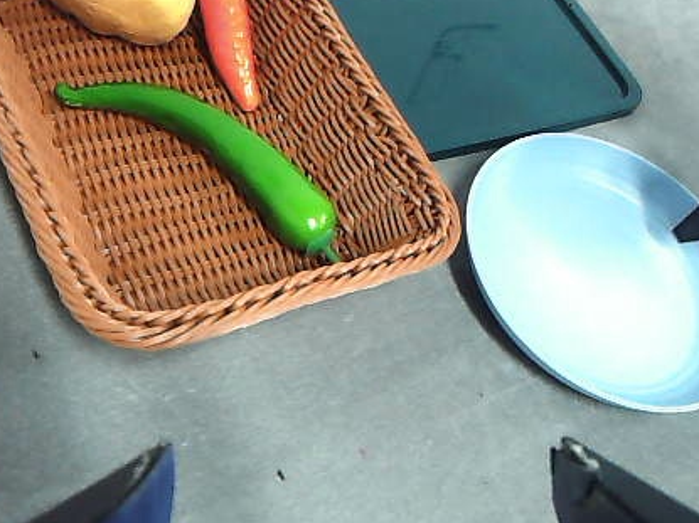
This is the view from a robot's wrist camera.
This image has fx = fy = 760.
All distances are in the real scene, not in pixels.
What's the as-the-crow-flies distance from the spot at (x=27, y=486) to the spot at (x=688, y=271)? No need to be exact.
Around 16in.
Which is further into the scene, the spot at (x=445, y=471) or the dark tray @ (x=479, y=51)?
The dark tray @ (x=479, y=51).
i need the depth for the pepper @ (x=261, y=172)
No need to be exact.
Around 15in.
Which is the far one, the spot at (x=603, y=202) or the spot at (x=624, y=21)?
The spot at (x=624, y=21).
